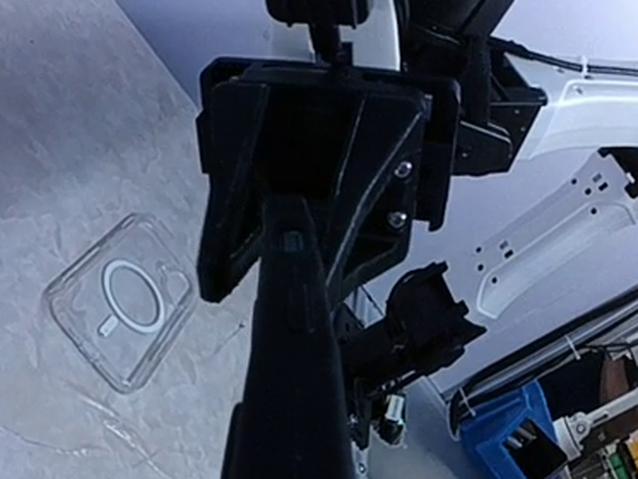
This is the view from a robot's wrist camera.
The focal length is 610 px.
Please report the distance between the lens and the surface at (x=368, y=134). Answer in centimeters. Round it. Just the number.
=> 19
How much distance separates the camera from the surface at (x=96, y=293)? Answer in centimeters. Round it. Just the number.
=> 36
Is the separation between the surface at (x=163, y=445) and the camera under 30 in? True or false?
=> True
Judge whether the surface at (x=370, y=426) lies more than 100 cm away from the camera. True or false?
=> False
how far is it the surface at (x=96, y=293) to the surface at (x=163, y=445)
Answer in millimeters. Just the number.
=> 103
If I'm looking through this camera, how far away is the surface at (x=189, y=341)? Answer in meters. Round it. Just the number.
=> 0.42
